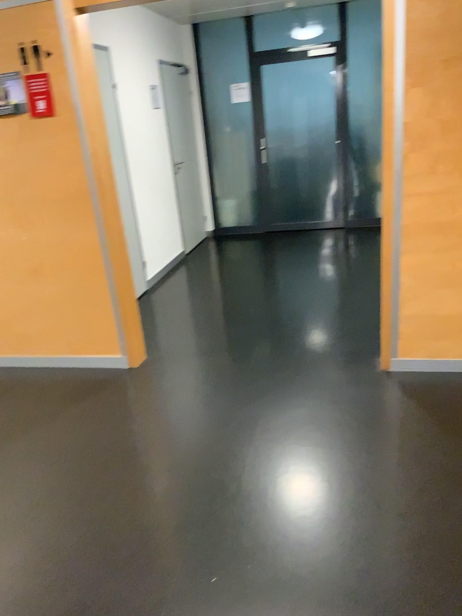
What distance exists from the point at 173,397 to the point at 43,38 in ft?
6.64

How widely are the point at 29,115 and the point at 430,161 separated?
214cm

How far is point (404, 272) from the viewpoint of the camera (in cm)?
266

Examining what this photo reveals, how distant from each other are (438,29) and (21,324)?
2886 mm

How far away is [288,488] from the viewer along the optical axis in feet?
6.67

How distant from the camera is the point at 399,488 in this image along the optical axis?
197cm

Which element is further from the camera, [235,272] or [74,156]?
[235,272]

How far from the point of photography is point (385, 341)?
9.24 ft

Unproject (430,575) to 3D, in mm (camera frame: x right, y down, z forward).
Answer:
(628, 857, 1603)

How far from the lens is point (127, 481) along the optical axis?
217cm

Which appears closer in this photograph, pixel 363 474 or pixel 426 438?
pixel 363 474

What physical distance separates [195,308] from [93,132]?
5.56 ft

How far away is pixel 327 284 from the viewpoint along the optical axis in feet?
14.1

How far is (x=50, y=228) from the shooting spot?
3057mm

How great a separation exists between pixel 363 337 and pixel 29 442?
206 cm

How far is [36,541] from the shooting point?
1898 mm

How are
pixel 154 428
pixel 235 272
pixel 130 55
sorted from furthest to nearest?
pixel 235 272 → pixel 130 55 → pixel 154 428

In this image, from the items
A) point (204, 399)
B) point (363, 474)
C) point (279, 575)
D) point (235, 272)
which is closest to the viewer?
point (279, 575)

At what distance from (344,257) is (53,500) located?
3.65 meters

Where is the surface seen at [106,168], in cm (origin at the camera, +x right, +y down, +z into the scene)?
(-69, -74, 285)

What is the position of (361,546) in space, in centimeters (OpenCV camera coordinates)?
(44, 83, 173)

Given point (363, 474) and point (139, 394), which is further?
point (139, 394)

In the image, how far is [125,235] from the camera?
9.92 feet
